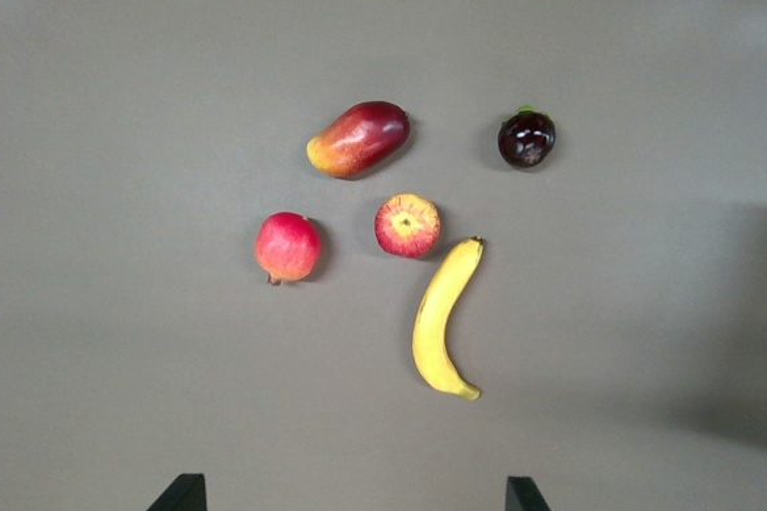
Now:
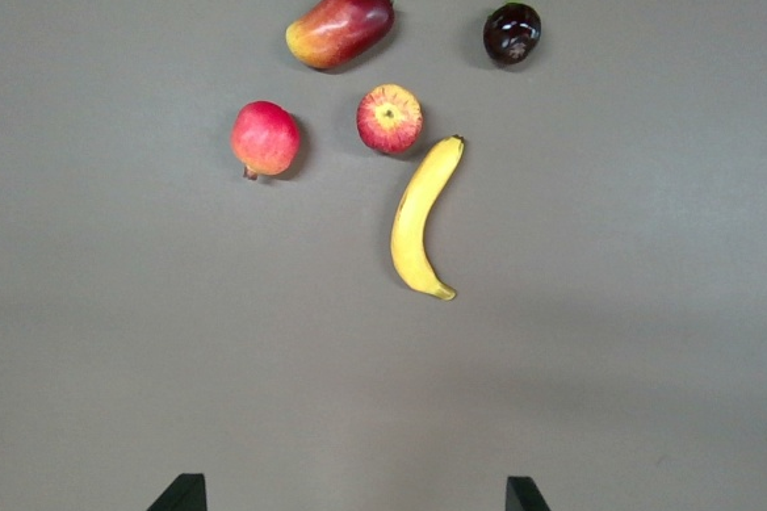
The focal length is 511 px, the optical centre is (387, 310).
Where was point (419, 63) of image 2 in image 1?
[437, 168]
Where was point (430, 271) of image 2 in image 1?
[453, 371]
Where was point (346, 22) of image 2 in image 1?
[362, 137]
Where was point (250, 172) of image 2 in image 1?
[273, 279]
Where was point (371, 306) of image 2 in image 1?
[394, 405]
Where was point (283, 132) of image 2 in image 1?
[303, 242]
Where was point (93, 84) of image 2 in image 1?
[132, 197]
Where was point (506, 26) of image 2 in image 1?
[520, 134]
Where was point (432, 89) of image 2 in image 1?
[450, 192]
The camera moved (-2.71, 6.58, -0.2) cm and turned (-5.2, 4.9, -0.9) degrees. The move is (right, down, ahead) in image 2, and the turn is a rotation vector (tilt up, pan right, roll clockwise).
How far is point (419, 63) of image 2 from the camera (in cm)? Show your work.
In image 1: (437, 168)
Lens distortion: small
With the camera's turn undone = (437, 168) rotated by (5.2, -4.9, 0.9) degrees = (397, 118)
Disparity in y = 118 - 63 = 55 px
Pixels from centre = 118 - 310 = -192 px
Depth = (focal length * move down - pixels from centre * move ahead) / disparity = (511 * 6.58 - (-192) * (-0.2)) / 55 = (3362.38 - 38.4) / 55 = 3323.98 / 55 = 60.4 cm
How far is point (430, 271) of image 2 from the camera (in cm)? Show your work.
In image 1: (453, 371)
Lens distortion: small
With the camera's turn undone = (453, 371) rotated by (5.2, -4.9, 0.9) degrees = (408, 325)
Disparity in y = 325 - 271 = 54 px
Pixels from centre = 325 - 310 = 15 px
Depth = (focal length * move down - pixels from centre * move ahead) / disparity = (511 * 6.58 - 15 * (-0.2)) / 54 = (3362.38 - (-3)) / 54 = 3365.38 / 54 = 62.3 cm
